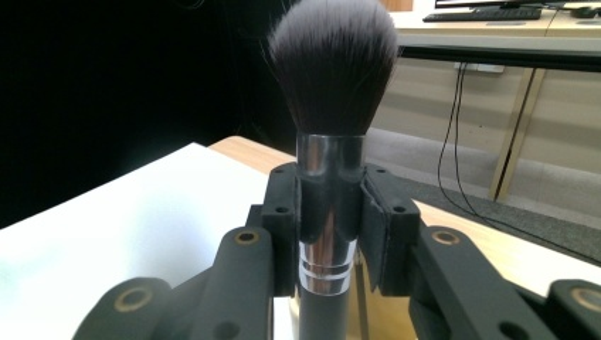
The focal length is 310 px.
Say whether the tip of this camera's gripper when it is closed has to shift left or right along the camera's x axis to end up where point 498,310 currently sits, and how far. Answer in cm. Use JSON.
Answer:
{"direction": "right", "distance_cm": 2.3}

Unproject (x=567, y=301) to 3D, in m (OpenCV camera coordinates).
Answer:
(0.048, 0.023, 0.055)

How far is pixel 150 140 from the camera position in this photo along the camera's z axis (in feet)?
4.059

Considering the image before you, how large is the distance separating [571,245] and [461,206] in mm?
404

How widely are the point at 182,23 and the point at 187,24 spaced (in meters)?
0.025

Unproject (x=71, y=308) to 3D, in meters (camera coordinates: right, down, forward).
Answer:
(-0.246, 0.149, 0.329)

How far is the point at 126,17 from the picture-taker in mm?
1074

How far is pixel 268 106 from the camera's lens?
147.1 centimetres

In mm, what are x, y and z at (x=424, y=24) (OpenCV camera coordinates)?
(509, -592, 1241)

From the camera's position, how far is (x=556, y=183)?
1241 millimetres

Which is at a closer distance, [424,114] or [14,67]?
[14,67]

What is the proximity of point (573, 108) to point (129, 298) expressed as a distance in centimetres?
142.8

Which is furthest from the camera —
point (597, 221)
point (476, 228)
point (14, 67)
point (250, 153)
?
point (597, 221)

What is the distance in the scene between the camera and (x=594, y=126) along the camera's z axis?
1.050 m

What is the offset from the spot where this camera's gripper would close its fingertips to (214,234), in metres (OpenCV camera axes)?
(-0.121, 0.076, 0.294)

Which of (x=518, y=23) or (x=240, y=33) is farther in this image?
(x=240, y=33)

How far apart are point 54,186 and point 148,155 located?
0.322 metres

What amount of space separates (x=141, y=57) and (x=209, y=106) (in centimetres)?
34.7

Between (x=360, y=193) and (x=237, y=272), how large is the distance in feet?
0.145

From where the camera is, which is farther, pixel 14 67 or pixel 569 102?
pixel 569 102

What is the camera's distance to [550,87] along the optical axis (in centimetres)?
107.3

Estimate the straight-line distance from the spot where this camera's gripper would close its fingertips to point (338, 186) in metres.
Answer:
0.026

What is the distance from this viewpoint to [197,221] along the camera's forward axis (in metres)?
0.432

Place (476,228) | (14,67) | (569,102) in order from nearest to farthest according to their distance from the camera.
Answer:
(476,228) → (14,67) → (569,102)

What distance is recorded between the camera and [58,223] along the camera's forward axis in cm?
46.1

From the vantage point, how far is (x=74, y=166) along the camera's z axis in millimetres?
1072

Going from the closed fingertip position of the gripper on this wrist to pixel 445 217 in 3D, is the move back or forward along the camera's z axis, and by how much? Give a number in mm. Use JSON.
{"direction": "forward", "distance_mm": 311}
